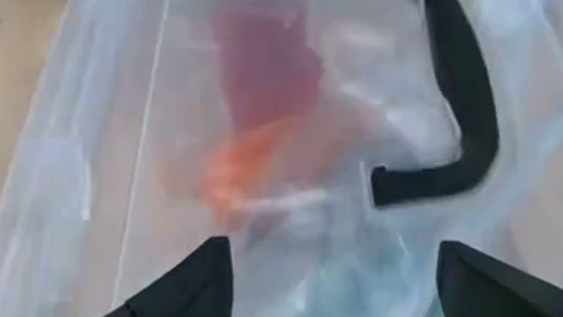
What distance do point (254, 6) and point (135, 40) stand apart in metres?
0.099

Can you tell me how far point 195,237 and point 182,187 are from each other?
35mm

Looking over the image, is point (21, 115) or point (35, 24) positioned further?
point (35, 24)

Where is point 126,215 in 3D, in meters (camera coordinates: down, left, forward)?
(0.034, 0.092, 0.285)

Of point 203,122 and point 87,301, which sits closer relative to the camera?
point 87,301

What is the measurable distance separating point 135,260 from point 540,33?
36.3cm

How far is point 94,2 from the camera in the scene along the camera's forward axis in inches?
15.60

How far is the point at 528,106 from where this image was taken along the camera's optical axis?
0.350 meters

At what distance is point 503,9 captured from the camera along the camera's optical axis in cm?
41.3

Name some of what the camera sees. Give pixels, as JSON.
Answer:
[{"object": "clear plastic box", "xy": [90, 147]}, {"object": "black handle", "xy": [455, 90]}]

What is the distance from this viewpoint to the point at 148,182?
11.74 inches

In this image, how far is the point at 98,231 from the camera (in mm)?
280

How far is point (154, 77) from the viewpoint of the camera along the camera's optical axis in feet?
1.159

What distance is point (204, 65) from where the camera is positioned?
1.185 feet

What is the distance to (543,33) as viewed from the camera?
398 millimetres

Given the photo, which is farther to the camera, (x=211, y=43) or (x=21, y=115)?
(x=211, y=43)

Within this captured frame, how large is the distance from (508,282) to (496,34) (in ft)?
1.191

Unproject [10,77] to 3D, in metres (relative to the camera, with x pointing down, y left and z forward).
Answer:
(-0.057, 0.191, 0.346)
